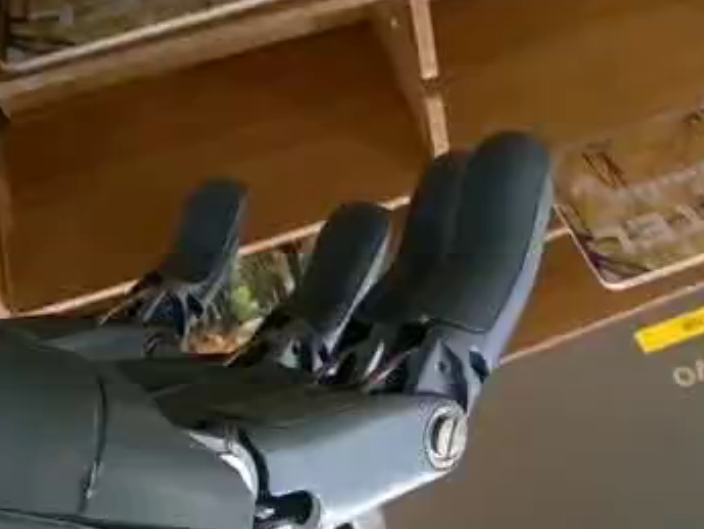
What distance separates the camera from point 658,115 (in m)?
0.203

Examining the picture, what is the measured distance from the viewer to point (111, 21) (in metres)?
0.126

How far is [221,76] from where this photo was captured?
9.65 inches

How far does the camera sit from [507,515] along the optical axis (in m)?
0.381

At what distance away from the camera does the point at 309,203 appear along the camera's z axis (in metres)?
0.219

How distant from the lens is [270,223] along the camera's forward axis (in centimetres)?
21.6

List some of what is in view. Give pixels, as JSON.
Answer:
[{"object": "patterned card", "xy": [225, 295]}]

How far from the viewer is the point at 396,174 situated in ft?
0.726
